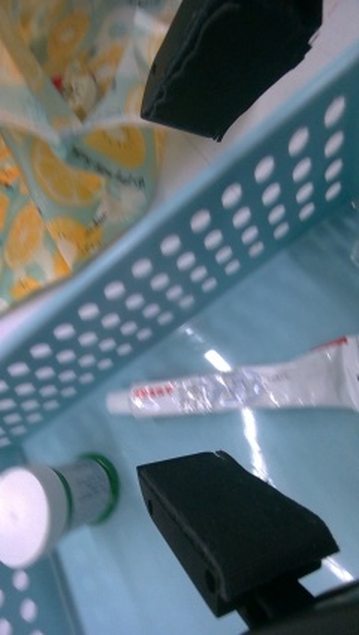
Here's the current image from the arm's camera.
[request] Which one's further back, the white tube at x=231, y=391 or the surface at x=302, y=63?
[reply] the surface at x=302, y=63
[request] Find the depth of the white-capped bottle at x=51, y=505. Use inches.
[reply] 5.7 in
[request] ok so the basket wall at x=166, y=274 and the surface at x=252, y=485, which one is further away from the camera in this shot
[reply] the basket wall at x=166, y=274
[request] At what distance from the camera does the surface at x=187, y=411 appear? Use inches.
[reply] 6.5 in
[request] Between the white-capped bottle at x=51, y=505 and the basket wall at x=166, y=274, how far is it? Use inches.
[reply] 4.5 in
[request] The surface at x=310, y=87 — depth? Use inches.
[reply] 4.2 in
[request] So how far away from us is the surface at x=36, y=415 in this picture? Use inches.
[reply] 7.7 in
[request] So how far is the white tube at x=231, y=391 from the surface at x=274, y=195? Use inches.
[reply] 3.6 in
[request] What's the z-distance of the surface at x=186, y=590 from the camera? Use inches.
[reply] 6.5 in
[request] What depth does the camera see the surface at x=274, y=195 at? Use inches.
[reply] 5.3 in
